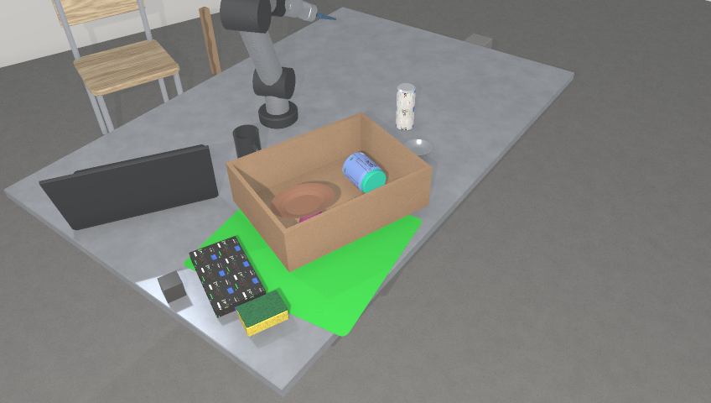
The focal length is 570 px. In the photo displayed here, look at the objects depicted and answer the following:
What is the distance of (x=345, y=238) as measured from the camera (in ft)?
4.342

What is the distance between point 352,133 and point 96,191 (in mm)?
657

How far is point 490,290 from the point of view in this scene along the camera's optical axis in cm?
233.1

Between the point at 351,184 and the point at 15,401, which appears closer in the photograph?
the point at 351,184

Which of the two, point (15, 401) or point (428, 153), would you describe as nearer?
point (428, 153)

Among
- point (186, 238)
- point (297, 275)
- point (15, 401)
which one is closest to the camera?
point (297, 275)

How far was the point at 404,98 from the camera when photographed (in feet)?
5.307

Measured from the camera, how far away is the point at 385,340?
2.155 metres

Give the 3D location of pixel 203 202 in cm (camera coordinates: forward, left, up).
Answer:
(146.2, 39.0, -0.3)

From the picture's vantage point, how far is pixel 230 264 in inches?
49.70

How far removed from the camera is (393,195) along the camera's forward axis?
1.335 metres

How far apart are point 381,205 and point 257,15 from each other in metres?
0.546

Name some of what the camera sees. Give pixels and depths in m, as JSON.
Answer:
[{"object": "laptop", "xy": [133, 186], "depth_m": 1.315}, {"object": "jar", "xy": [363, 172], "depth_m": 1.426}, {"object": "sponge", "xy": [262, 312], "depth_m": 1.147}, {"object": "can", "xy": [405, 107], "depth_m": 1.635}]

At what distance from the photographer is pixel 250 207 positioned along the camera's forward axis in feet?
4.428

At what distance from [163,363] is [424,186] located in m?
1.290

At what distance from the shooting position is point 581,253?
247.4 cm

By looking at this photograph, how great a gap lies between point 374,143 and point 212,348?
3.619 feet

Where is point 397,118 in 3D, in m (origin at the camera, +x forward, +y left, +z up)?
(1.679, -0.122, 0.243)
